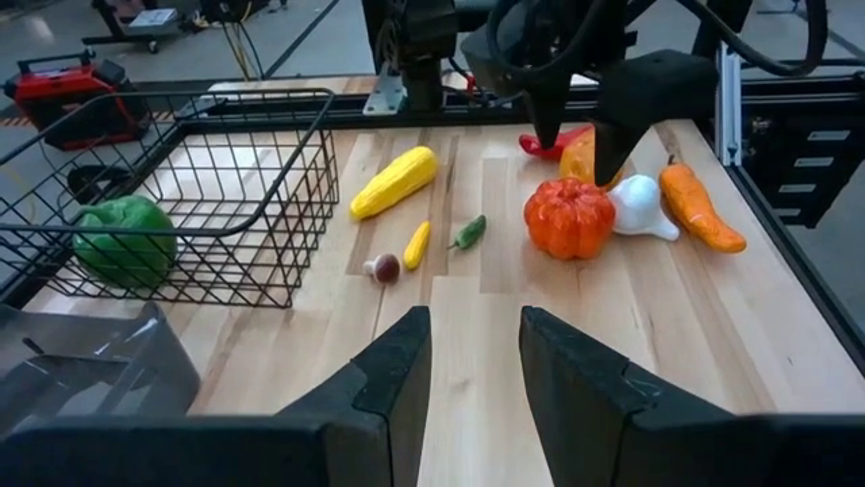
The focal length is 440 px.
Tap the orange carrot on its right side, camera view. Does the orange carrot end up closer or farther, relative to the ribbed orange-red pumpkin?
Closer.

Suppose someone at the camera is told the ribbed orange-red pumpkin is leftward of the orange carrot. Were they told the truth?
Yes.

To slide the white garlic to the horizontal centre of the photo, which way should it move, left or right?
Left.

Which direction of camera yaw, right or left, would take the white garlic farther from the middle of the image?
Left.

